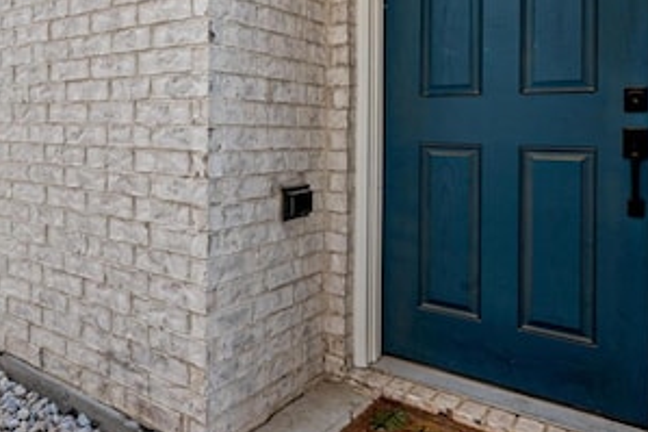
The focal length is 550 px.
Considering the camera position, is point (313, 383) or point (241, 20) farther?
point (313, 383)

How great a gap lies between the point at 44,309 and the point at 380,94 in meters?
1.66

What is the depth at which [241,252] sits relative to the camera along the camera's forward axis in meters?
1.91

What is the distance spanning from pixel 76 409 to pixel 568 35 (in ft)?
7.40

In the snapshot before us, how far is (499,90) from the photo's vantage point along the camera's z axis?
6.95 ft

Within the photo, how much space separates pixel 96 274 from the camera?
80.4 inches

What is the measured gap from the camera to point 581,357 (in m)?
2.15

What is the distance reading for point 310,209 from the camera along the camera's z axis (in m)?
2.23

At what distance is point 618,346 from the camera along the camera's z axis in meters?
2.10

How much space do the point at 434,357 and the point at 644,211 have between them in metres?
0.90

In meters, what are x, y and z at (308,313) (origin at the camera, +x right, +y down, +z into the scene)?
(-0.09, 0.37, 2.32)

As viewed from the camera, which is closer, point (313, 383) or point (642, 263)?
point (642, 263)

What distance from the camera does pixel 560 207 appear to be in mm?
2102

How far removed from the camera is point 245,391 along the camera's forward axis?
2018 mm

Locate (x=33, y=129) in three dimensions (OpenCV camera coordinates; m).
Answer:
(-1.25, -0.36, 2.14)

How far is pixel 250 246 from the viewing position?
1956 mm

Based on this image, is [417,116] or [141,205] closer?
[141,205]

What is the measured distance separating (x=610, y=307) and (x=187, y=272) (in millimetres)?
1365

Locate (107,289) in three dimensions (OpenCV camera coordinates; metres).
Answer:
(-0.82, 0.28, 2.02)

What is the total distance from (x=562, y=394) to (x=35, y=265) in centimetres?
203

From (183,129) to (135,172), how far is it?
0.94 ft
